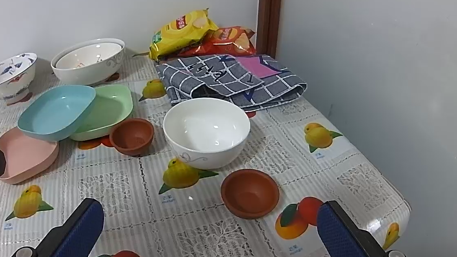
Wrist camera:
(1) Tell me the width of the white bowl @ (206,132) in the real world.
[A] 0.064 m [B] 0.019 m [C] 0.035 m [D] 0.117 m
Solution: [D] 0.117 m
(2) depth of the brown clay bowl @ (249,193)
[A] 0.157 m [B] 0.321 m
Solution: [B] 0.321 m
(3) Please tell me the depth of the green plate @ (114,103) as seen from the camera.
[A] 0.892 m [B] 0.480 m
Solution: [B] 0.480 m
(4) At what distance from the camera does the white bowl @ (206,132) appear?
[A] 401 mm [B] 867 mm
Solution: [A] 401 mm
